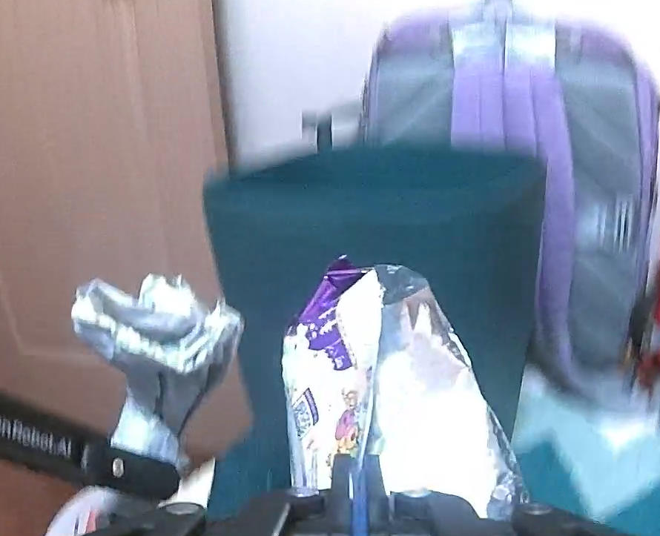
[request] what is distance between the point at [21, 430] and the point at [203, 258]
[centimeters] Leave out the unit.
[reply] 78.1
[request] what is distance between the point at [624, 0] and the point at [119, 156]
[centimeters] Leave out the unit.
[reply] 80.3
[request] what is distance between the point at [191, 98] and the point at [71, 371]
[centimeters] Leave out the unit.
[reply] 70.7
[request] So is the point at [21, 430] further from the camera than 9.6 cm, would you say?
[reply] Yep
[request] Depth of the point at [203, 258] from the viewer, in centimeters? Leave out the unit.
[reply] 92.1
